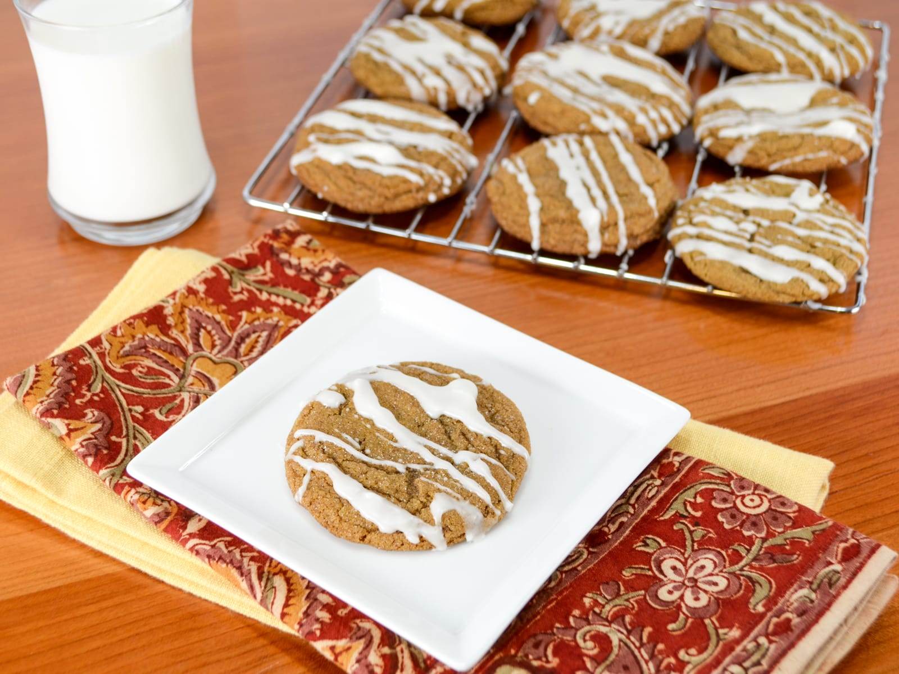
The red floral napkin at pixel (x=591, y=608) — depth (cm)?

50.3

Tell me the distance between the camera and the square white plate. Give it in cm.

50.3

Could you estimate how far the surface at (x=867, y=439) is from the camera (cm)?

59.6

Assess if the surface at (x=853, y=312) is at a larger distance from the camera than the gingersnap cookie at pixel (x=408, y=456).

yep

